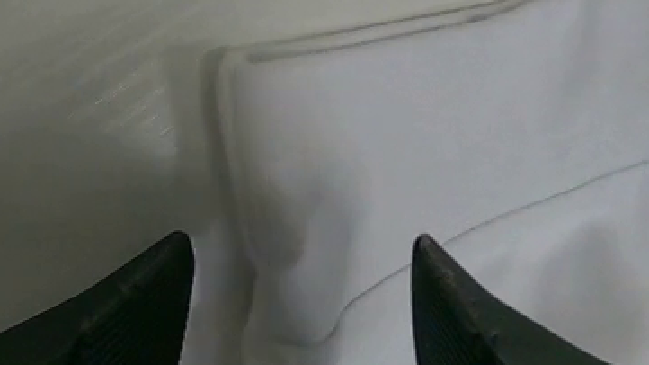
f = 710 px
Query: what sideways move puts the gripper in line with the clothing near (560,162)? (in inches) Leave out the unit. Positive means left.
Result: -3.4
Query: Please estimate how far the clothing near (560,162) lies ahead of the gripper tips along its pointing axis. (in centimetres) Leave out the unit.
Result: 7.5
